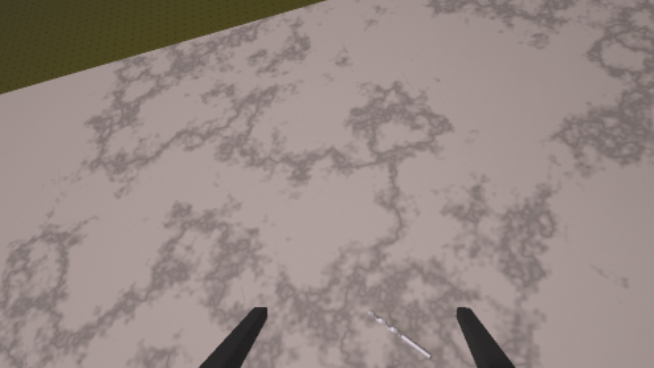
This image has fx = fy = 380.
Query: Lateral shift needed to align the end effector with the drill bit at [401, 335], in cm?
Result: 2.6 to the right
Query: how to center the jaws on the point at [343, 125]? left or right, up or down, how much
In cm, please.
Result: 2.8 to the left and 7.5 up
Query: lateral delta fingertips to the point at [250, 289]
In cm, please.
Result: 10.3 to the left
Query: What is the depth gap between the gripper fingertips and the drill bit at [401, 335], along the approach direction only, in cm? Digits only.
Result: 13.7
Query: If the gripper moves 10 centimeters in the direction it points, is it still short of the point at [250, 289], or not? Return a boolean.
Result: true
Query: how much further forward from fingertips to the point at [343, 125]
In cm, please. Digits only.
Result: 27.8
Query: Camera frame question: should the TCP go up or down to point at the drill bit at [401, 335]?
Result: down
